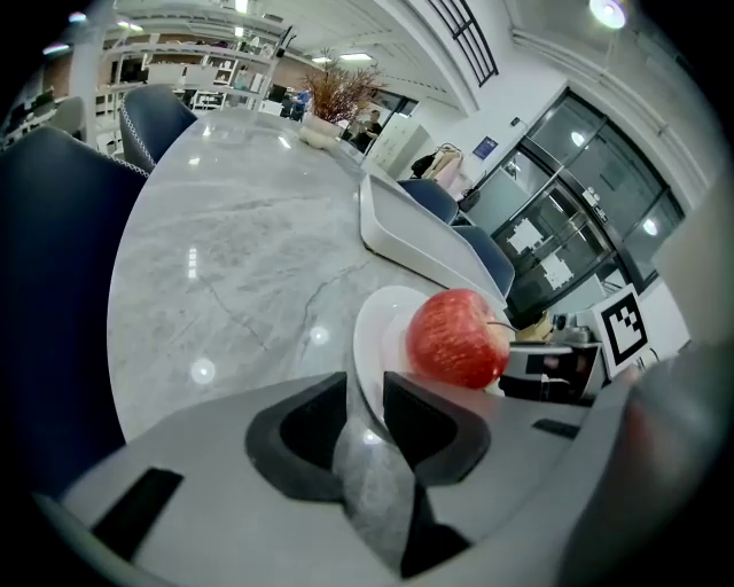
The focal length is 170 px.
Q: dist the surface at (520, 294) to the apple at (458, 338), in inches? Leave out the unit.
A: 147.3
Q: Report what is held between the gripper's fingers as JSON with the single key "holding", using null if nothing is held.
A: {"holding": null}
Q: the surface at (381, 181) further from lens than the apple at (458, 338)
Write 1 for yes and 0 for no.
A: 1
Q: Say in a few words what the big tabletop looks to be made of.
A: Grey marble or similar stone
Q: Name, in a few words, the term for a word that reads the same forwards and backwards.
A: A palindrome
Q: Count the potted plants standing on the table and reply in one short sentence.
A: There is one potted plant on the table.
